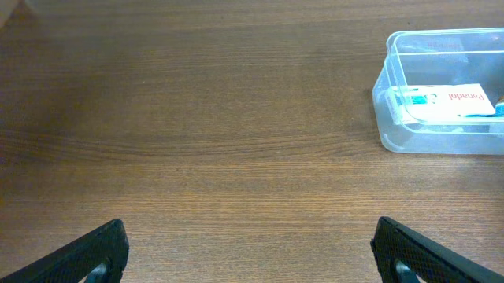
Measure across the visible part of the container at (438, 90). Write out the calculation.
Real span ≈ 15.5 cm
Opposite edges: (438, 30), (438, 152)
Span in pixels = 152 − 30 = 122 px
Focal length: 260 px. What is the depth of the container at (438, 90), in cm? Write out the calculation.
Distance from the camera = focal length × real span / span in pixels = 260 × 15.5 / 122 = 33.0 cm
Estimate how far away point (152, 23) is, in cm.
50.7
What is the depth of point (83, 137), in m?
0.39
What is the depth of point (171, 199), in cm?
34.1
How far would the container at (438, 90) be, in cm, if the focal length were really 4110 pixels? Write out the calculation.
Distance from the camera = focal length × real span / span in pixels = 4110 × 15.5 / 122 = 522.2 cm
